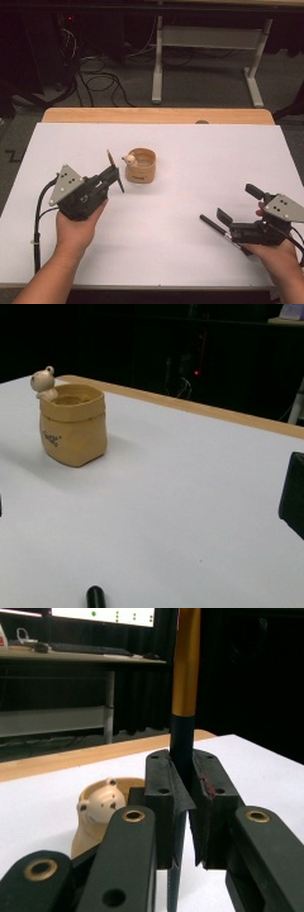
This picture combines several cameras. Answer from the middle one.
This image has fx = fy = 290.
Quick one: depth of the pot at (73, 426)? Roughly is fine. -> Around 307 millimetres.
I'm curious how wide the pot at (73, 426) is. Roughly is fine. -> About 74 millimetres across.
